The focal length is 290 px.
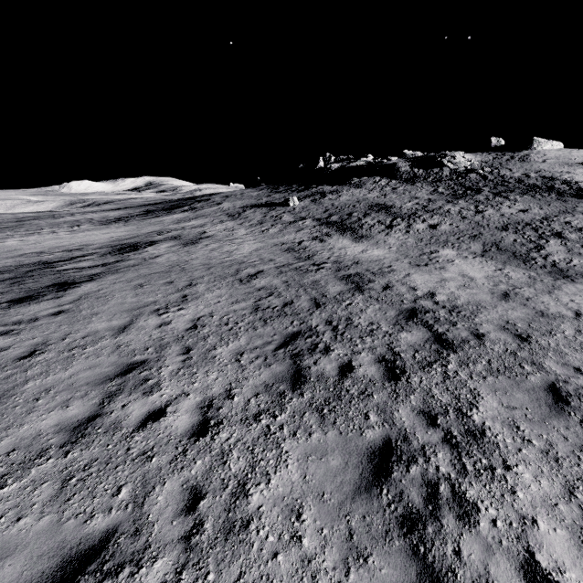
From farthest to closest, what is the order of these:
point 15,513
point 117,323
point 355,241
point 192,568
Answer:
point 355,241
point 117,323
point 15,513
point 192,568

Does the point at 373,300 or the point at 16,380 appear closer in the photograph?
the point at 16,380

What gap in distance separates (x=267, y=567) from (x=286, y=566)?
0.22 metres

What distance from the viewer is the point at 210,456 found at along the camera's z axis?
4.71m

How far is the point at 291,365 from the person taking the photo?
7009mm

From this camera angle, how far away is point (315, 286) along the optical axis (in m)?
11.9

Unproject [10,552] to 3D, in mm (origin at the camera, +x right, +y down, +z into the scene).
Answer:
(-3329, 3089, 3467)

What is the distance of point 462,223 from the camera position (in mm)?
21650

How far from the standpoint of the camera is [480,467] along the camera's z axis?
4434mm

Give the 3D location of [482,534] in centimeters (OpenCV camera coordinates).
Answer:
(236, 299, 361)

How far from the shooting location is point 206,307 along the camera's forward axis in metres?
10.3

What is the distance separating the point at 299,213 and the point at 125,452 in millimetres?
28810

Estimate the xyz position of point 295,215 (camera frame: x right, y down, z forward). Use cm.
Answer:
(44, -798, 3050)

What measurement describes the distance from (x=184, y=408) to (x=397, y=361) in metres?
4.87

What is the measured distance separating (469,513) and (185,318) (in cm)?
839

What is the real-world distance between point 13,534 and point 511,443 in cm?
723

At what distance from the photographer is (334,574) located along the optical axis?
3301mm

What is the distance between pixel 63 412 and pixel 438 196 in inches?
1405

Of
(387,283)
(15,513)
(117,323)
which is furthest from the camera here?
(387,283)

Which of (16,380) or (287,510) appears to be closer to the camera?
(287,510)

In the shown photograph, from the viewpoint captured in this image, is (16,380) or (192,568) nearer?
(192,568)

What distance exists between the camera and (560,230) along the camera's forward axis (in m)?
18.3

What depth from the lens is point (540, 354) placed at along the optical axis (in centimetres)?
716
